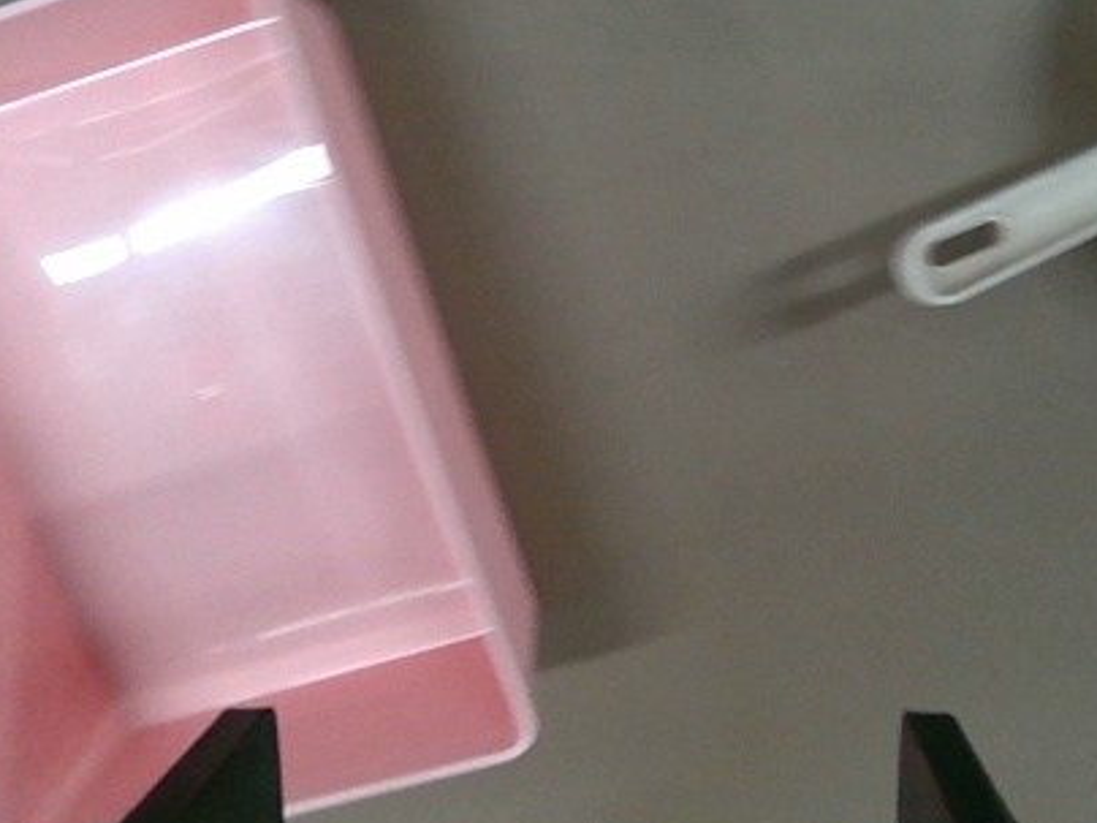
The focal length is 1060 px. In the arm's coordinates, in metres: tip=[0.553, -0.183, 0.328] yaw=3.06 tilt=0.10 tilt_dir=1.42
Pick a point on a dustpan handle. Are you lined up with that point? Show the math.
Dustpan handle: at (1011, 229)
Going straight down, the gripper lands at: (637, 373)
Offset right in the picture ≈ 0.147 m
Offset up in the picture ≈ 0.066 m
Picture right, in the arm's axes = (cos(yaw), sin(yaw)) = (cos(3.06), sin(3.06)) = (-0.997, 0.082)
Picture up, in the arm's axes = (-sin(yaw), cos(yaw)) = (-0.082, -0.997)
Move = offset right · picture right + offset up · picture up = 0.147 · (-0.997, 0.082) + 0.066 · (-0.082, -0.997) = (-0.152, -0.054) m
Goal = tip + move = (0.553, -0.183) + (-0.152, -0.054) = (0.401, -0.237) m
Distance to move = √((-0.152)² + (-0.054)²) = 0.161 m
Lined up (within 0.02 m)? 0.161 ≥ 0.02, so no
